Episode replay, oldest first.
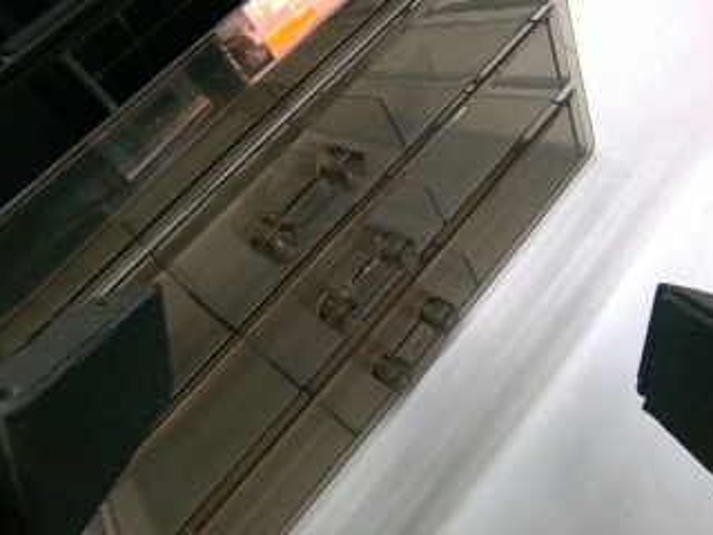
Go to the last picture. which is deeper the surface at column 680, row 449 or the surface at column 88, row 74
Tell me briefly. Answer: I'd go with the surface at column 88, row 74.
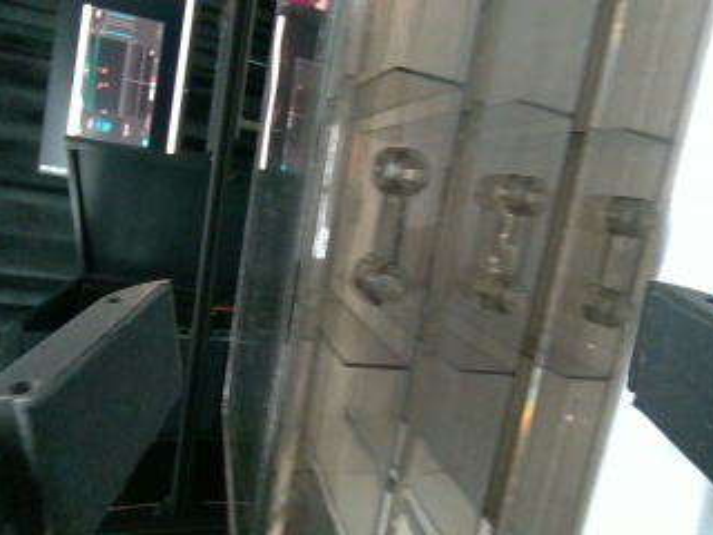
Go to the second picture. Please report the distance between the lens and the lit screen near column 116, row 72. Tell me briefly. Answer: 139.4 centimetres or so.
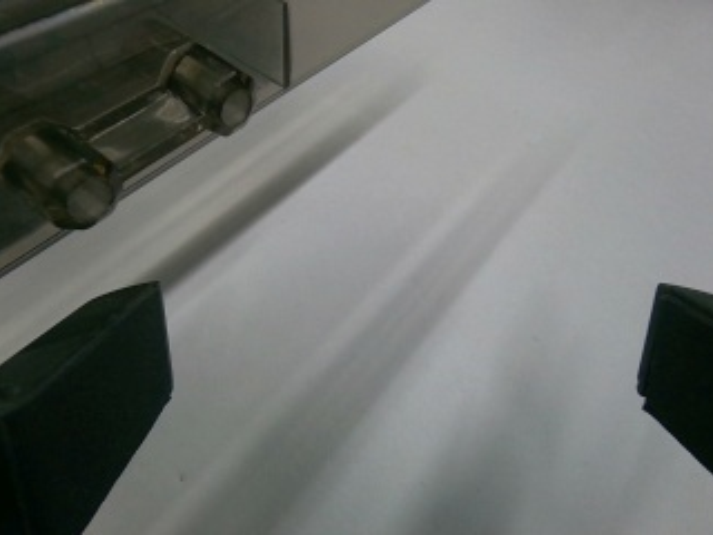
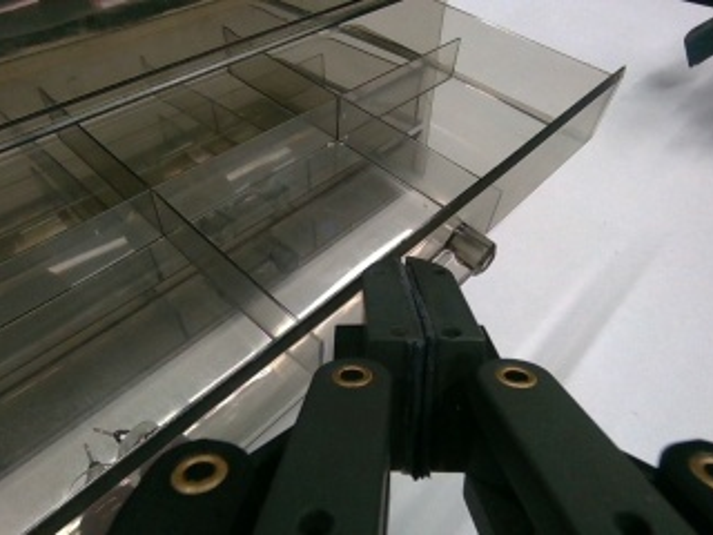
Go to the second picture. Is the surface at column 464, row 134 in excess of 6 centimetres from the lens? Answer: yes
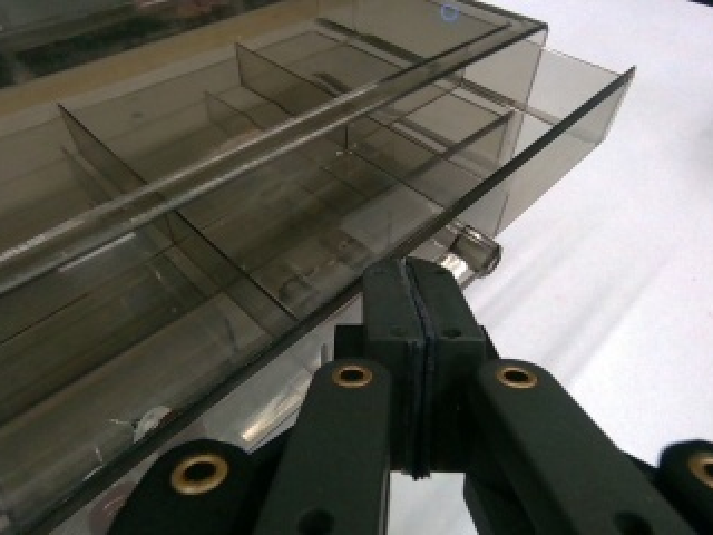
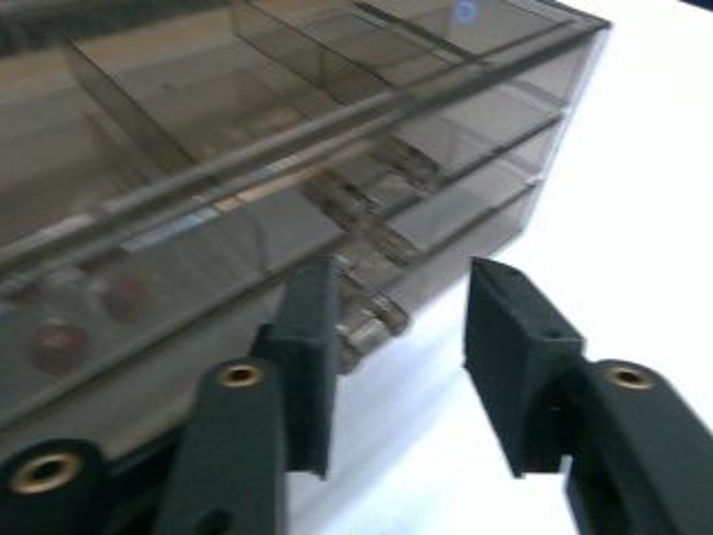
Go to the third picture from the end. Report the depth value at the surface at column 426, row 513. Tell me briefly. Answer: 15.7 centimetres or so.
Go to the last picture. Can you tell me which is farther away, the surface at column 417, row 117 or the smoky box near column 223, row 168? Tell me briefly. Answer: The surface at column 417, row 117 is more distant.
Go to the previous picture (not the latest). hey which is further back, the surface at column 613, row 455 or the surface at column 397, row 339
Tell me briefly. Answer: The surface at column 397, row 339, by depth.
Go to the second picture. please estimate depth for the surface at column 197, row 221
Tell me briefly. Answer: Somewhere near 143.7 centimetres.
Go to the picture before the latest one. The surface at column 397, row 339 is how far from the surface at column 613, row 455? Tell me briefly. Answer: Best guess: 3.4 centimetres.
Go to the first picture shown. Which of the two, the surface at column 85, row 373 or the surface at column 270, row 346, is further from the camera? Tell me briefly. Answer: Farther: the surface at column 270, row 346
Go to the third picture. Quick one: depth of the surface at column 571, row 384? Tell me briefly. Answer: The camera is 13.6 centimetres from the surface at column 571, row 384.
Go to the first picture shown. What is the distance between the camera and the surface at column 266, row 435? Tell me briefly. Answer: 14.5 centimetres.
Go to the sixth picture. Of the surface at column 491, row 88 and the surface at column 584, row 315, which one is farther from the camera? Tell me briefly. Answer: The surface at column 584, row 315, by depth.
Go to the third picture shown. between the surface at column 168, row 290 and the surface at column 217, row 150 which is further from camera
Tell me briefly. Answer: The surface at column 217, row 150 is further away.
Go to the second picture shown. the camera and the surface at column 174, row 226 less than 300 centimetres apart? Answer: yes
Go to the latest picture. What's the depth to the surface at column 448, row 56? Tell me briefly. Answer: Maybe 22.6 centimetres.
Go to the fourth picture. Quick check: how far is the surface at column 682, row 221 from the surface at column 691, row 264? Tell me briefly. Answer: ~3.3 centimetres
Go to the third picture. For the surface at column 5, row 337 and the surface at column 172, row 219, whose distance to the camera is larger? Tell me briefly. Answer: The surface at column 172, row 219 is further.
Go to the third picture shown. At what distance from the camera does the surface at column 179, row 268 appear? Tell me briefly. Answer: I'd estimate 15.5 centimetres.
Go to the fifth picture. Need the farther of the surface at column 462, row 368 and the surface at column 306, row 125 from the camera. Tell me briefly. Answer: I'd go with the surface at column 306, row 125.
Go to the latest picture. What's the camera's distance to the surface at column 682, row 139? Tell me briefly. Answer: Close to 32.9 centimetres.
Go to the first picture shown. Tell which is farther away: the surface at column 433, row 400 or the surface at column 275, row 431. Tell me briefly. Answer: That's the surface at column 433, row 400.
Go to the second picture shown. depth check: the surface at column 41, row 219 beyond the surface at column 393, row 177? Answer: yes
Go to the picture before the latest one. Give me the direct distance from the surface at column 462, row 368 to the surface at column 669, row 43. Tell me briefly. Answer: The distance is about 49.4 centimetres.
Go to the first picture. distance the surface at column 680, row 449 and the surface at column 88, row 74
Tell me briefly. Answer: It's about 163.6 centimetres.
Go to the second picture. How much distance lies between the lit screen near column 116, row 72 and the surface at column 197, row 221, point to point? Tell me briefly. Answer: 48.6 centimetres
